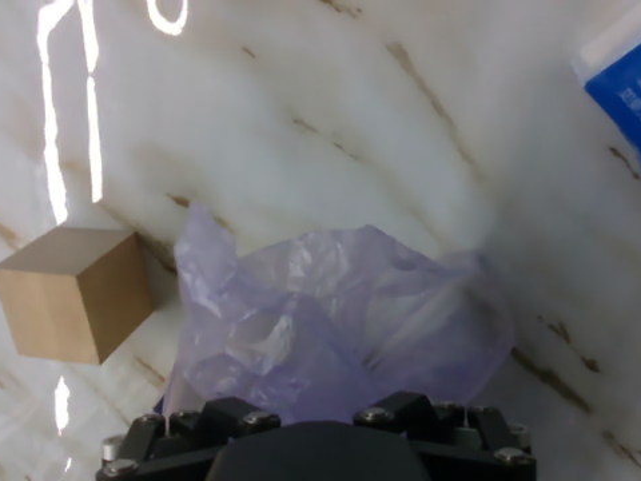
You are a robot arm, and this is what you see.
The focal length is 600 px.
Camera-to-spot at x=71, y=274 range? 0.329 m
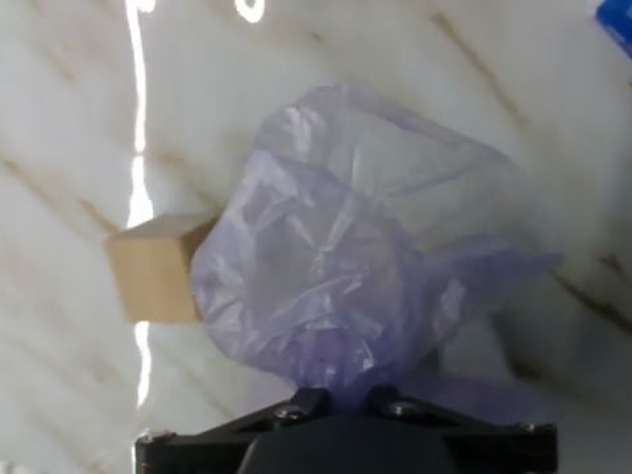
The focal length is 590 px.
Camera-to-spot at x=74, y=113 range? 0.438 m
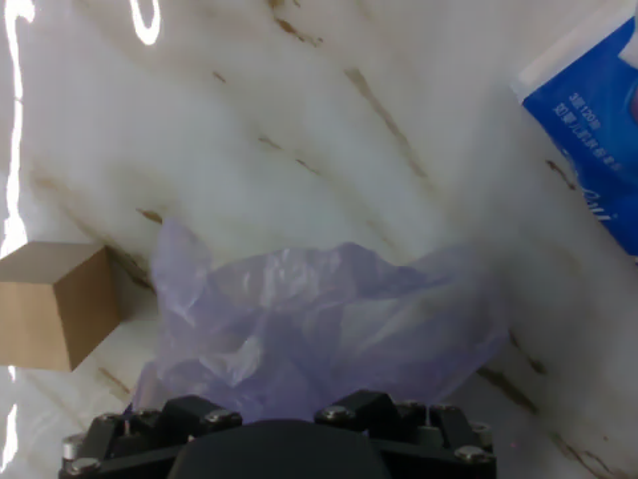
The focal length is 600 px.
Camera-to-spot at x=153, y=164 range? 0.357 m
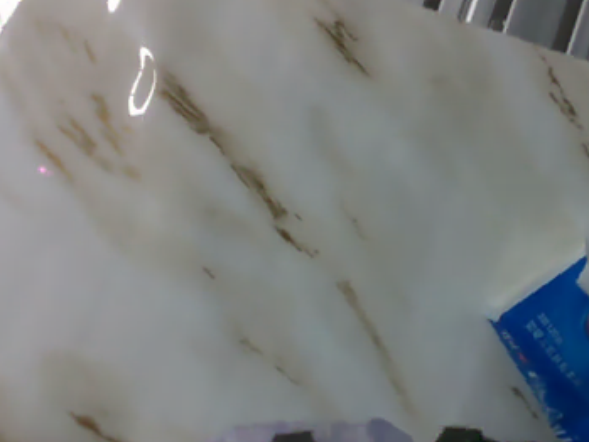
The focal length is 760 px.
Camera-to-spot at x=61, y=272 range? 0.429 m
